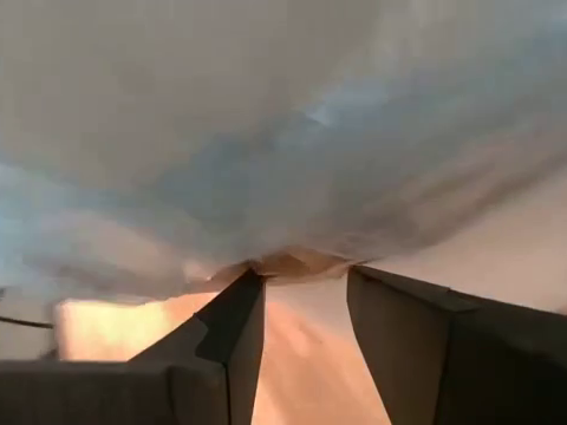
Prompt: What's the distance to the spot at pixel x=254, y=342 from the camera position? Measure in inches.
Response: 3.2 in or so.

Prompt: What's the distance to the spot at pixel x=229, y=308 from the camera position? Measure in inches.
Response: 3.0 in or so.

Prompt: What's the distance to the spot at pixel x=415, y=370 from the camera position? Measure in inches.
Response: 2.7 in or so.

Prompt: What's the distance to the spot at pixel x=536, y=396 from the camera position? Measure in inches.
Response: 1.6 in or so.

Prompt: What's the distance to the spot at pixel x=565, y=391 from the camera position? Measure in inches.
Response: 1.5 in or so.

Prompt: What's the distance to the spot at pixel x=430, y=388 from the camera position? Measure in inches.
Response: 2.5 in or so.

